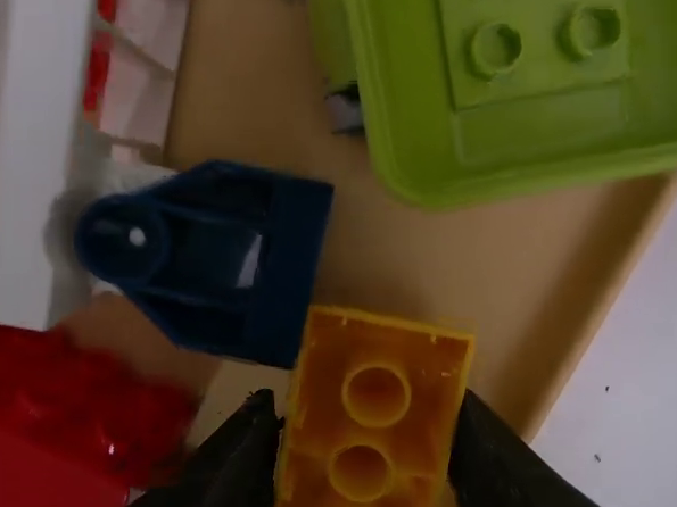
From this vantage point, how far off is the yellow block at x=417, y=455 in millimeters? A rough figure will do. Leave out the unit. 82
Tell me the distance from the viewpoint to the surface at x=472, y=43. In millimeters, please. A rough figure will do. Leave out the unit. 70
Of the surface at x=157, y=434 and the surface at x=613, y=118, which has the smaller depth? surface at x=613, y=118
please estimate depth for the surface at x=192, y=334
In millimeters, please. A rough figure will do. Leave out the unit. 75
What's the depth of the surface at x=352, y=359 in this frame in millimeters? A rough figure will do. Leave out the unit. 82
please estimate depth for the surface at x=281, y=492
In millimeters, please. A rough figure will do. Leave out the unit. 82
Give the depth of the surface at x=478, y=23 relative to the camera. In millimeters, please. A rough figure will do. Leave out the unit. 70
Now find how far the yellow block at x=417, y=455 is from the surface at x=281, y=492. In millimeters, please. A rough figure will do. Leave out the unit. 26
